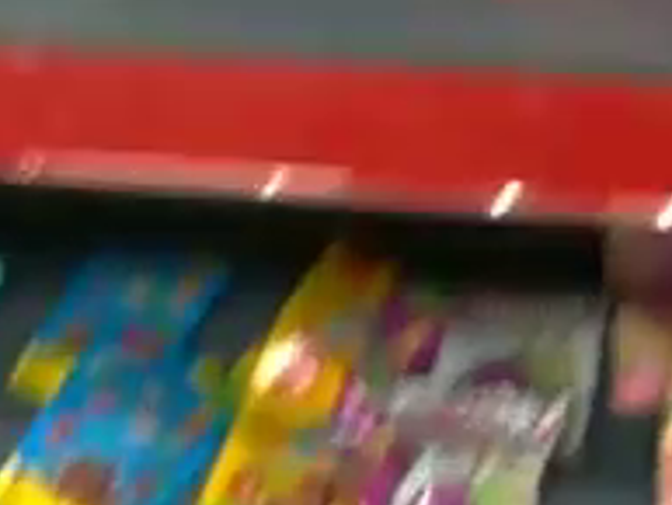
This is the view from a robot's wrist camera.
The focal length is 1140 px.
Quick one: depth of the point at (144,1)? Use centimetres. Format: JSON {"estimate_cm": 39}
Quick one: depth of the point at (207,485)? Use centimetres. Format: JSON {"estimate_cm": 72}
Quick one: depth of the point at (113,336)? Use centimetres. Format: JSON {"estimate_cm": 80}
Quick one: depth of the point at (503,127)? Use centimetres. Format: JSON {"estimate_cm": 35}
